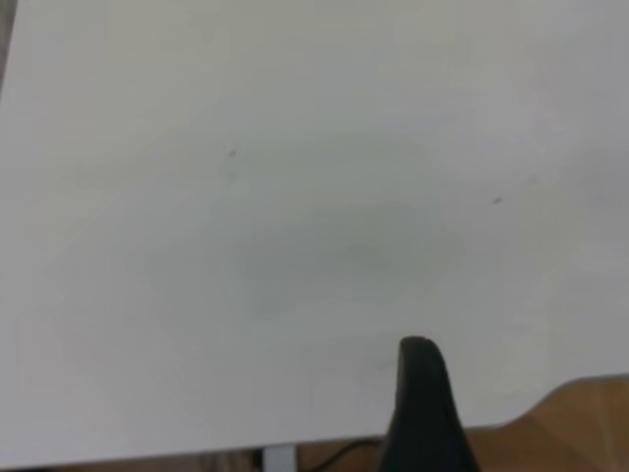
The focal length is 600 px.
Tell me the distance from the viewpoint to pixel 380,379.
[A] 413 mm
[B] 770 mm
[A] 413 mm
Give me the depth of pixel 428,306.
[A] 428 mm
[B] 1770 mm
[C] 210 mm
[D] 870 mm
[A] 428 mm
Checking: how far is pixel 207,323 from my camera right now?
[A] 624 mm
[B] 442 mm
[B] 442 mm
